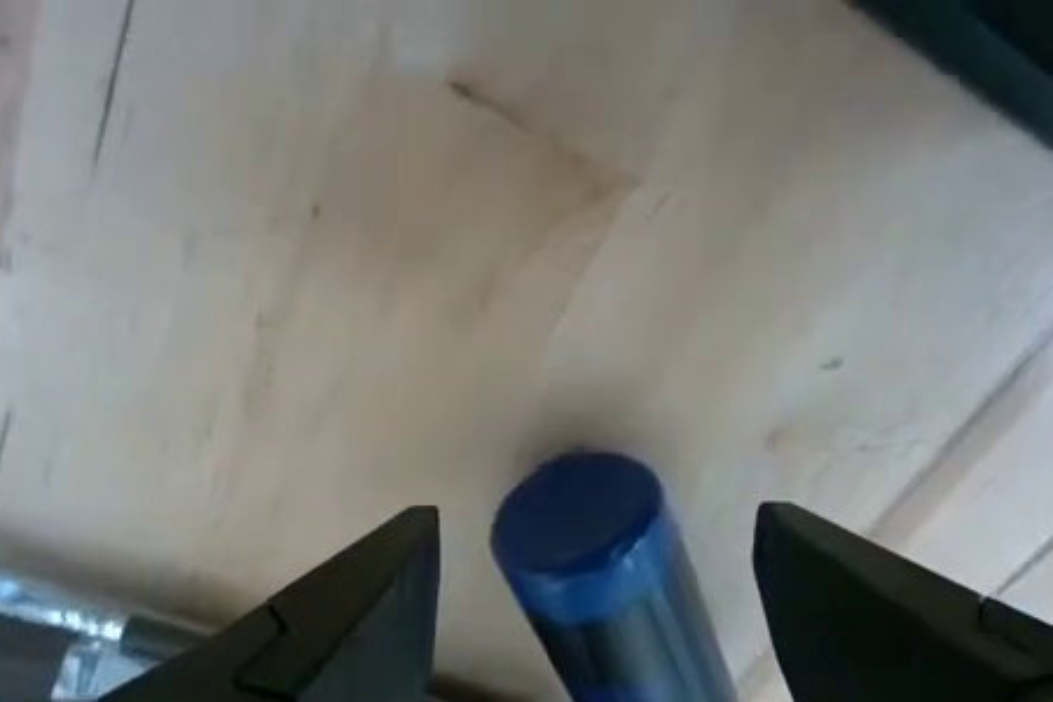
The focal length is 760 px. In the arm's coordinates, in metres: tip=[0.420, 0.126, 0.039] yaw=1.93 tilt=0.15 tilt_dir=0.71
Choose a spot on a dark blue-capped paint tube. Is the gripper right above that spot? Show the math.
Dark blue-capped paint tube: at (618, 614)
Where the gripper would land: (586, 404)
Gap right in the picture ≈ 0.003 m
Gap up in the picture ≈ -0.024 m
Picture right, in the arm's axes = (cos(yaw), sin(yaw)) = (cos(1.93), sin(1.93)) = (-0.352, 0.936)
Picture up, in the arm's axes = (-sin(yaw), cos(yaw)) = (-0.936, -0.352)
Move = gap right × picture right + gap up × picture up = 0.003 × (-0.352, 0.936) + (-0.024) × (-0.936, -0.352) = (0.021, 0.011) m
New position = tip + move = (0.420, 0.126) + (0.021, 0.011) = (0.441, 0.137) m
Distance to move = √(0.021² + 0.011²) = 0.024 m
Lined up (within 0.02 m)? 0.024 ≥ 0.02, so no
